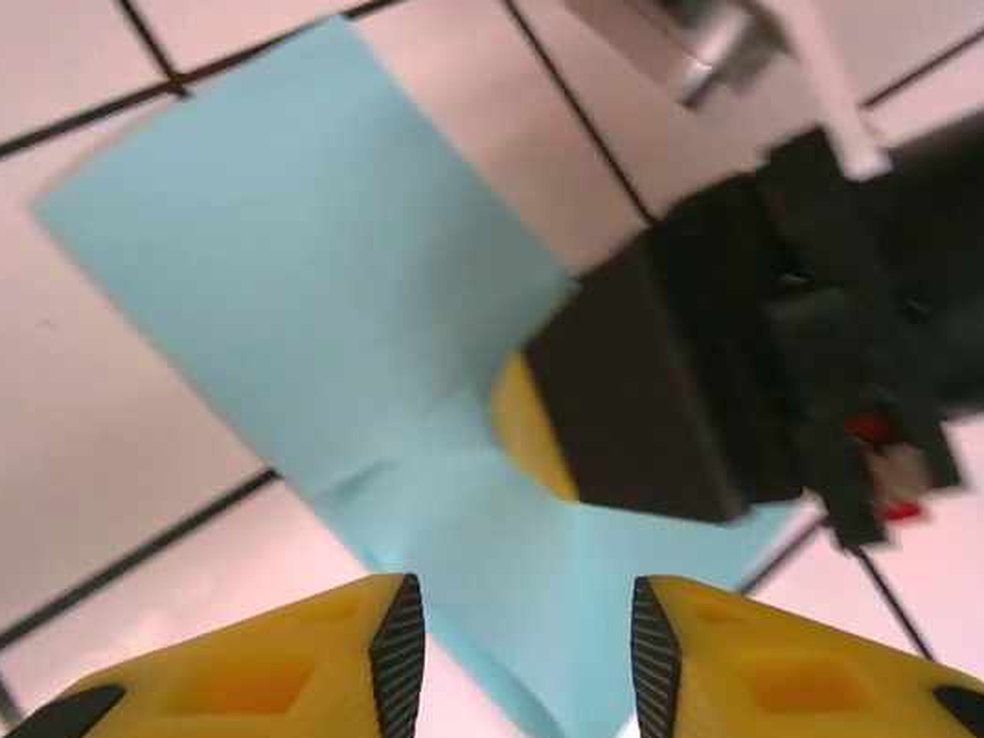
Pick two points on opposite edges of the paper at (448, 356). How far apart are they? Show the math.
Real size ≈ 9.3 cm
Edges: (304, 494), (552, 259)
Size in pixels = √((552 - 304)² + (494 - 259)²) = 342 px
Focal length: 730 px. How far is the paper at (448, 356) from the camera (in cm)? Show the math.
Distance = focal length · real size / size in pixels = 730 · 9.3 / 342 = 19.9 cm
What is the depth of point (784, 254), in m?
0.133
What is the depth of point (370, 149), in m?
0.201
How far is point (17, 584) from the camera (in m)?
0.157
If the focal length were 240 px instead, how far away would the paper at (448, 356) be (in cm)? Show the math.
Distance = focal length · real size / size in pixels = 240 · 9.3 / 342 = 6.5 cm
